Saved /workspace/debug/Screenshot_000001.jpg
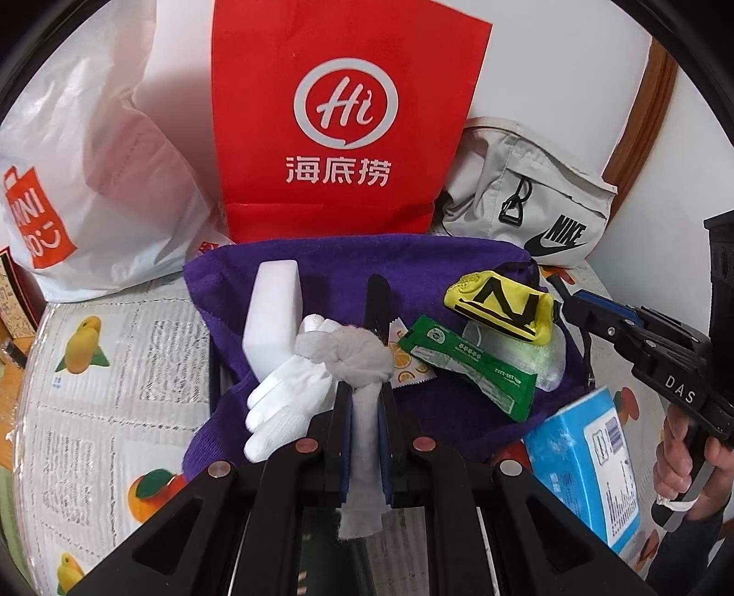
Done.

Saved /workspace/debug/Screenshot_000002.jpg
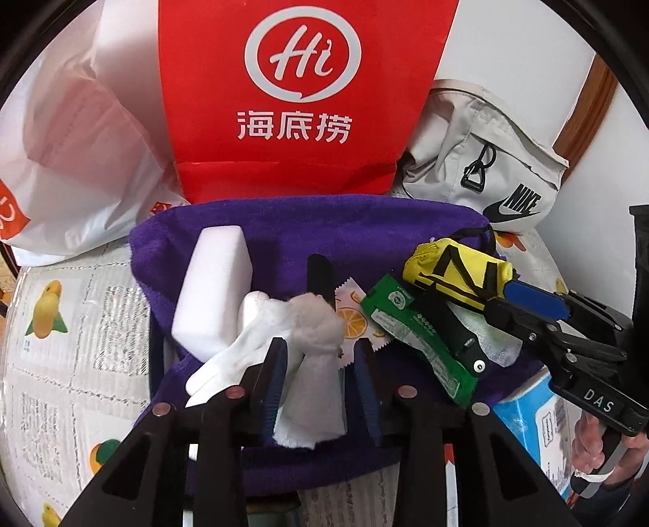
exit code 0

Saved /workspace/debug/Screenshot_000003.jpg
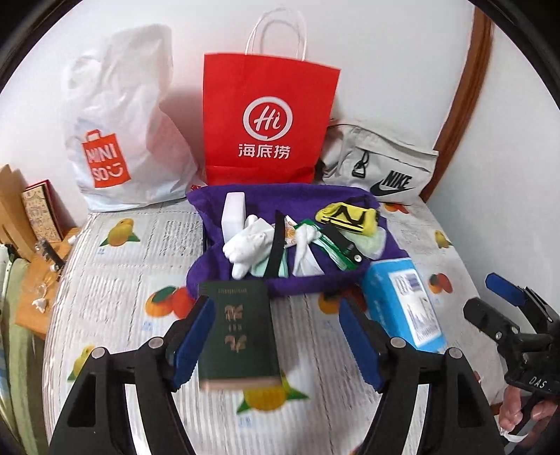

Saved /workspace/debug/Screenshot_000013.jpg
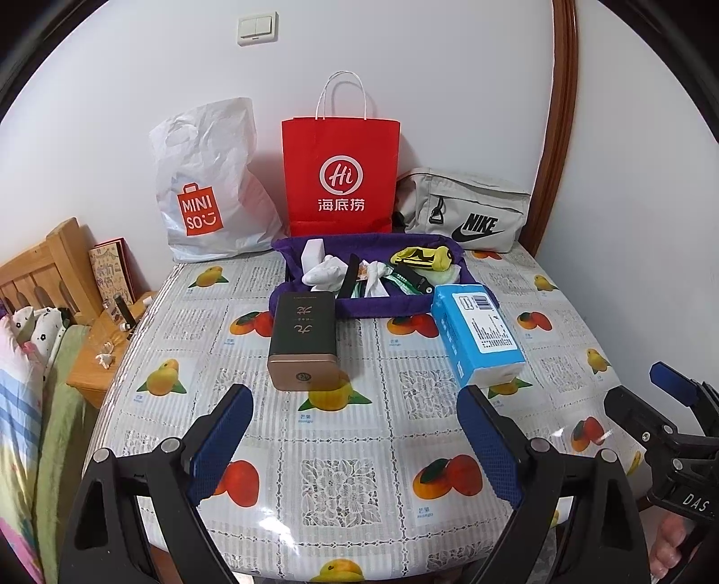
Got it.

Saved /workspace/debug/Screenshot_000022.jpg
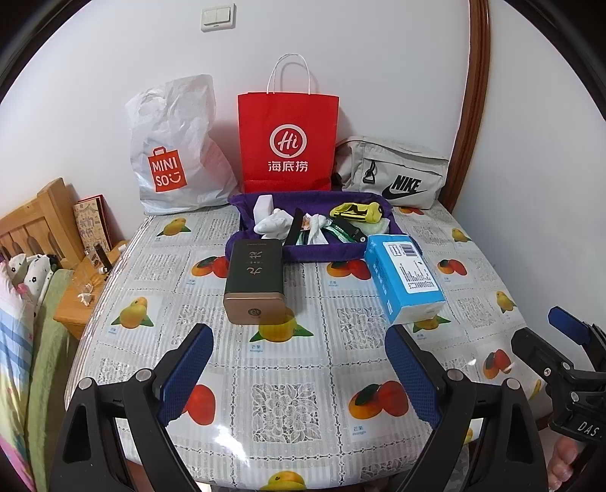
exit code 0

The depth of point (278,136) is 47.8 centimeters.
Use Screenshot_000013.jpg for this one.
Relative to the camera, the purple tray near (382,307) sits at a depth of 41.8 centimeters.
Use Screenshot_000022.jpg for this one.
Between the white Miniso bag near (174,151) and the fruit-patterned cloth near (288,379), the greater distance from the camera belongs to the white Miniso bag.
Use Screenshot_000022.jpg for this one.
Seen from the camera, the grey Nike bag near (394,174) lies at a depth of 54.4 centimeters.
